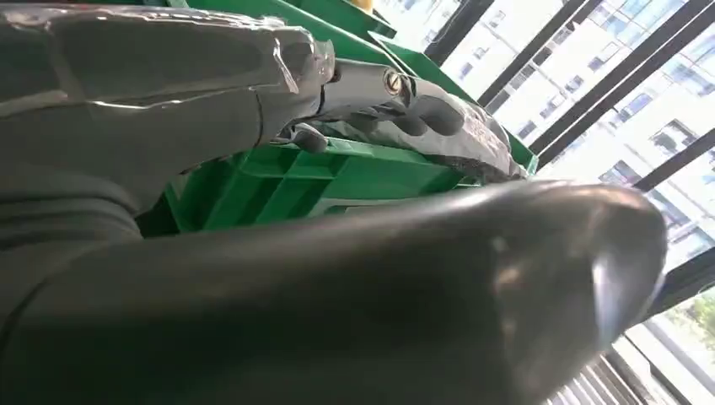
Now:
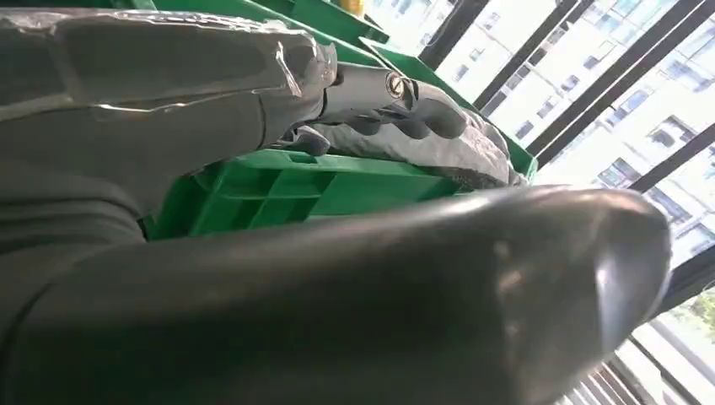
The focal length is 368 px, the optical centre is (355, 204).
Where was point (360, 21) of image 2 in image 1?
[369, 16]
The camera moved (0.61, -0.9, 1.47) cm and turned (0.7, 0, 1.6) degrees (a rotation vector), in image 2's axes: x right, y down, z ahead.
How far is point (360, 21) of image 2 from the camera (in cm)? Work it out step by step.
Same point in image 1: (369, 16)
Lens distortion: small
With the camera's turn undone = (369, 16) rotated by (-0.7, 0, -1.6) degrees = (364, 21)
Shift in x = 364 - 360 = 4 px, too small to triangulate
Depth by eye ≈ 80.9 cm
